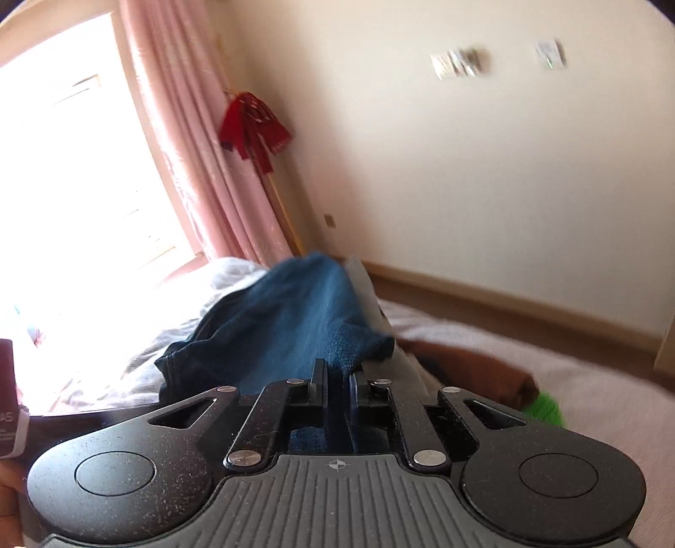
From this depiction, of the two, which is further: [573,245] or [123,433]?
[573,245]

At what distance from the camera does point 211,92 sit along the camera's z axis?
1492mm

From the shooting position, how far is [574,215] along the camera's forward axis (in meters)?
0.89

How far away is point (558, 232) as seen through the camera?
3.218ft

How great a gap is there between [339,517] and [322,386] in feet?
0.19

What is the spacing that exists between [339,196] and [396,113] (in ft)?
2.32

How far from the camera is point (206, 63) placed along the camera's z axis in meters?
1.41

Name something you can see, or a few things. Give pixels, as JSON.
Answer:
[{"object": "pants", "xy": [287, 312]}]

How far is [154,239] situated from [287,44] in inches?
64.96

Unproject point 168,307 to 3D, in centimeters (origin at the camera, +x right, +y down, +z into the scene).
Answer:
(-54.4, 4.7, 92.2)

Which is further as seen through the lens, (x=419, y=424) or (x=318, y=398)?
(x=318, y=398)

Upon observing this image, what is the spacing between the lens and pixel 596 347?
3.207ft

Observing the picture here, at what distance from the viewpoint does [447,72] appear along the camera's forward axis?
3.129ft

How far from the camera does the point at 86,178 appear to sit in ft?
5.35

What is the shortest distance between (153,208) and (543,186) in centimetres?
240.7

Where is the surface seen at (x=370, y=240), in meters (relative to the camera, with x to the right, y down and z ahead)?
(0.203, -0.314, 1.888)

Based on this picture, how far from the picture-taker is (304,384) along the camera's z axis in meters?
0.10

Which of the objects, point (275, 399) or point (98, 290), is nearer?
point (275, 399)
